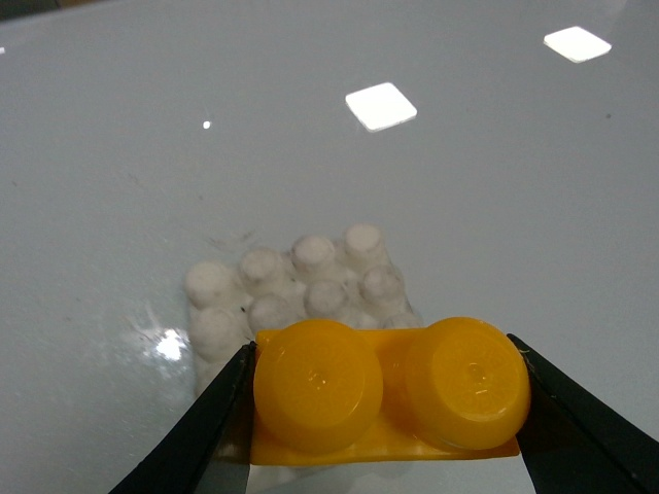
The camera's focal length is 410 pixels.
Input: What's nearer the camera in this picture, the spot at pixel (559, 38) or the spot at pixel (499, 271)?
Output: The spot at pixel (499, 271)
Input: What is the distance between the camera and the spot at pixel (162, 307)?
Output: 25.1 centimeters
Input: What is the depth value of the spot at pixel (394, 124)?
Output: 35.2 centimeters
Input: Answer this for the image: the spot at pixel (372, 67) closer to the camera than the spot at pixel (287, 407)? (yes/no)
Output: No
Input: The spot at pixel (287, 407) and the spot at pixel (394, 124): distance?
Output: 31.6 centimeters
